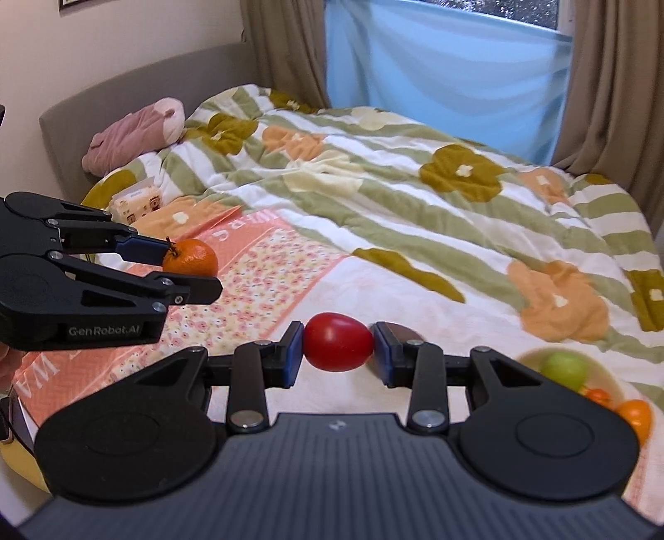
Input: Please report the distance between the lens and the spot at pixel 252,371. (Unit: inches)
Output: Around 3.2 in.
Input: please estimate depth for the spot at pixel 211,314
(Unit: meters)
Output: It's 0.324 m away.
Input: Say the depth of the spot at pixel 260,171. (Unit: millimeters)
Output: About 941 mm from the camera.
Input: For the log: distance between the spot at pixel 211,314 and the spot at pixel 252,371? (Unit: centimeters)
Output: Around 27.1 cm, point to point.
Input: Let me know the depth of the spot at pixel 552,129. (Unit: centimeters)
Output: It's about 104.7 cm away.
